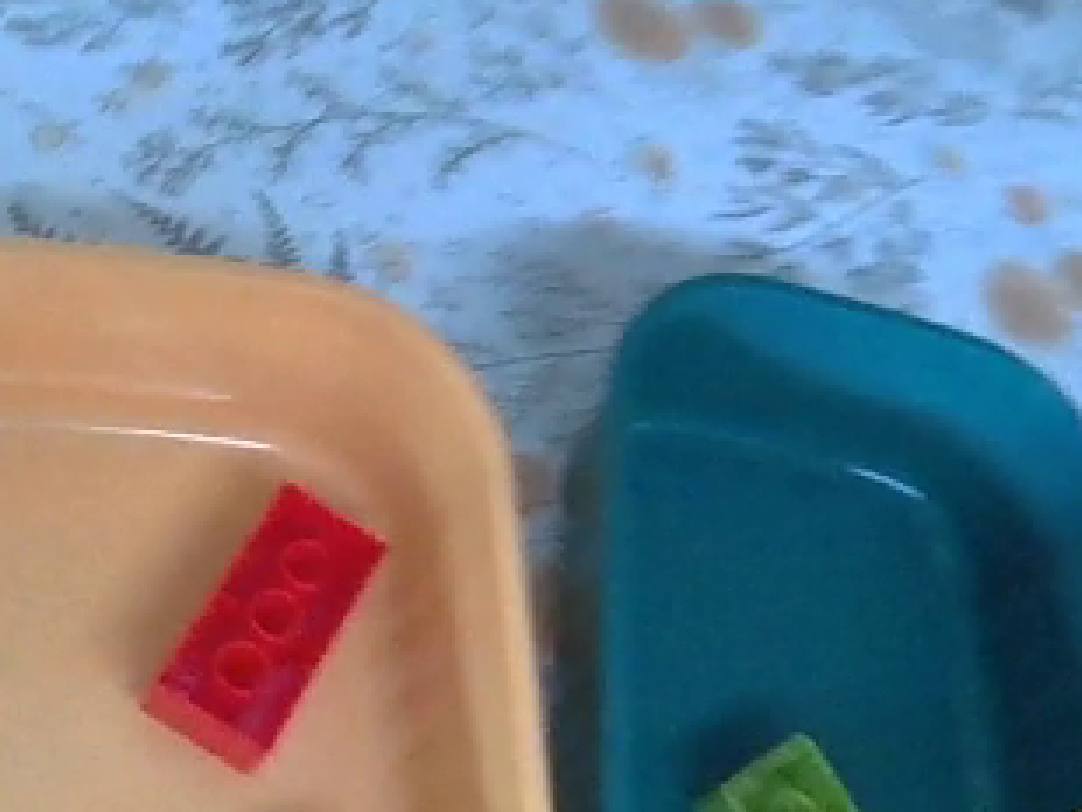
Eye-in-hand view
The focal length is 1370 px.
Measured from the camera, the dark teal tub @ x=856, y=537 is 42.9 centimetres away.
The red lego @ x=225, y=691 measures 2.9 centimetres across.
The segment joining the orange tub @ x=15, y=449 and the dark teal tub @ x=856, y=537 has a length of 25.3 centimetres.
